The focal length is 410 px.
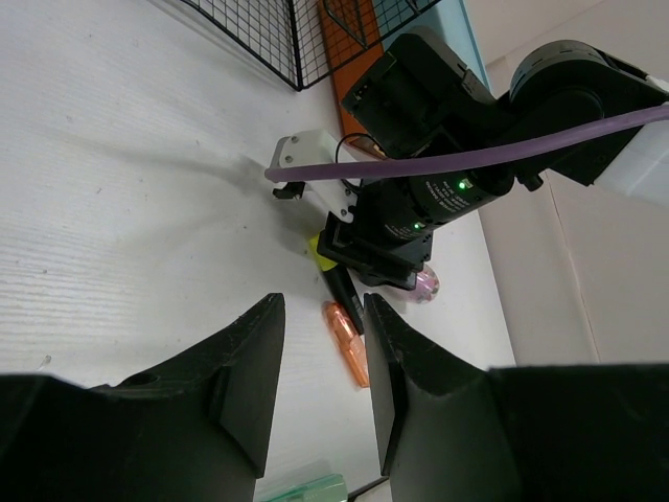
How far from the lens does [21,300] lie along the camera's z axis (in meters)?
0.20

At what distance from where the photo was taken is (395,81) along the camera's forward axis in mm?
254

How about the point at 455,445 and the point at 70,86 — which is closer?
the point at 455,445

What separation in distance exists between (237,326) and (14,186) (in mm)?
181

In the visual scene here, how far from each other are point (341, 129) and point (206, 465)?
471 mm

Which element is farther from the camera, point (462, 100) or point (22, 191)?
point (462, 100)

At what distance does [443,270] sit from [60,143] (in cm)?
51.5

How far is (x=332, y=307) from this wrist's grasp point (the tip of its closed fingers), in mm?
228

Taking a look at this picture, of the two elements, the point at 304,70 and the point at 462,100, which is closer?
the point at 462,100

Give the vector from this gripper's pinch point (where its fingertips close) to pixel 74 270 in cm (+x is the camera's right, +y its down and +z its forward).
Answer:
(-13.6, -0.9, 7.0)

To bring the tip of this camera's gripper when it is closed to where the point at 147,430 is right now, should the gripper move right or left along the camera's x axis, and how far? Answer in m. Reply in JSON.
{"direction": "left", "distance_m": 0.017}

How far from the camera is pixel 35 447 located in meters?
0.03

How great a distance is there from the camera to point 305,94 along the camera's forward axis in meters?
0.45

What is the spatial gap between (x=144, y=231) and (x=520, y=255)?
73.7cm

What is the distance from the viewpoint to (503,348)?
2.451 feet

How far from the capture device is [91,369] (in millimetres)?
212

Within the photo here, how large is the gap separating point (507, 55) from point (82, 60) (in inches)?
34.65

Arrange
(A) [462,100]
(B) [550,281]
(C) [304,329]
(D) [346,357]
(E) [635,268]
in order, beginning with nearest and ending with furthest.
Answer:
(A) [462,100]
(C) [304,329]
(D) [346,357]
(E) [635,268]
(B) [550,281]

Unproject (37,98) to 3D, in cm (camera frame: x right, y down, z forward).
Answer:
(-17.0, -8.9, 22.9)

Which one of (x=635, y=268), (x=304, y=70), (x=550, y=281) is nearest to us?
(x=304, y=70)

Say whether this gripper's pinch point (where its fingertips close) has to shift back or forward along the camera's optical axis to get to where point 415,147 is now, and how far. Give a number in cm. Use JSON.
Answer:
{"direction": "forward", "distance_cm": 11.7}

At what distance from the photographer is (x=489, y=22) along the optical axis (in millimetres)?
793

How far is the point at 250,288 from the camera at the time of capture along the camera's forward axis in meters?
0.31

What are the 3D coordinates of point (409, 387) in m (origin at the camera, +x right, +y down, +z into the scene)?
(0.011, 0.021, 0.065)

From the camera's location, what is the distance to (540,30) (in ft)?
2.71

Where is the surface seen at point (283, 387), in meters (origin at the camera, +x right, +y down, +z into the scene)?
(-0.041, 0.099, 0.311)

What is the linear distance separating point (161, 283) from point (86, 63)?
0.15 metres
